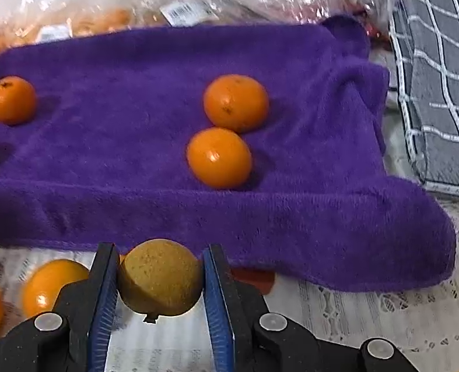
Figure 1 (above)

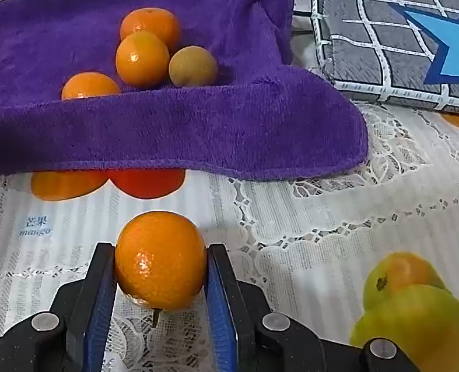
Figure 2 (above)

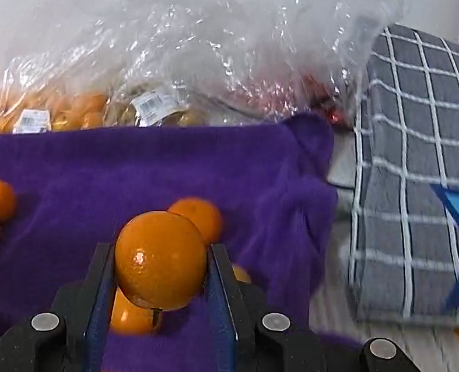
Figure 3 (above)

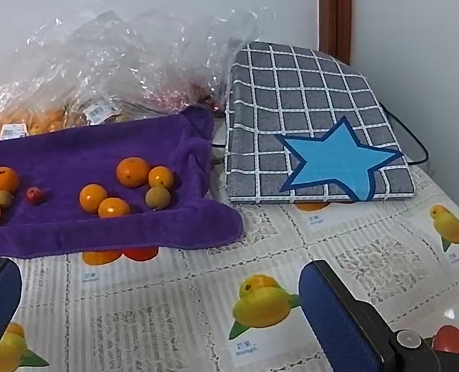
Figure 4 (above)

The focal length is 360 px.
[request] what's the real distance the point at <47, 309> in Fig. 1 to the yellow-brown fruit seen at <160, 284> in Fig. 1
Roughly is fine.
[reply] approximately 0.06 m
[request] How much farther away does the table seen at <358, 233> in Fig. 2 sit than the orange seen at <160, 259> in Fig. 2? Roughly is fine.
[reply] approximately 0.05 m
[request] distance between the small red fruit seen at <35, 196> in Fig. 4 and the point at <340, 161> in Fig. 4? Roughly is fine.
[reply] approximately 0.39 m
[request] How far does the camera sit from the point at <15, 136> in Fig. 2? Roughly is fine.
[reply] approximately 0.16 m
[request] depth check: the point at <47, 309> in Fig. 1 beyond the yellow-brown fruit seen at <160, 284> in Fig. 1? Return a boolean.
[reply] true
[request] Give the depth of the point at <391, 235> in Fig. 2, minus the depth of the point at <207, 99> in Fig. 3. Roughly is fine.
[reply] -0.21 m
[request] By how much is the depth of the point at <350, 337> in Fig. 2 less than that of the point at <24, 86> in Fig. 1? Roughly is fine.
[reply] 0.13 m
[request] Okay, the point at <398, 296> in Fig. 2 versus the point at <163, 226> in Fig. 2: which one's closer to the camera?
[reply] the point at <163, 226> in Fig. 2
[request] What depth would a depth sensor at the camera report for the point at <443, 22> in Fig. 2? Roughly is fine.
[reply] approximately 0.23 m
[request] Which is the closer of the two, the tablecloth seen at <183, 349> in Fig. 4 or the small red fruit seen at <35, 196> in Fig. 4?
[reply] the tablecloth
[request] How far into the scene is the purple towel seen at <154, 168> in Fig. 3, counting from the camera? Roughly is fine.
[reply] approximately 0.33 m
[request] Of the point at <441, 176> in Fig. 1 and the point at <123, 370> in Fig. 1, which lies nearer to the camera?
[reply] the point at <123, 370> in Fig. 1
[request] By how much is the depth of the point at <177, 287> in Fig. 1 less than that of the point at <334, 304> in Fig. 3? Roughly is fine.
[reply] 0.12 m
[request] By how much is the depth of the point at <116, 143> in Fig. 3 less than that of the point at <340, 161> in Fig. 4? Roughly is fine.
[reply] 0.11 m
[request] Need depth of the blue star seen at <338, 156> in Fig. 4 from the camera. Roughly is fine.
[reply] approximately 0.45 m
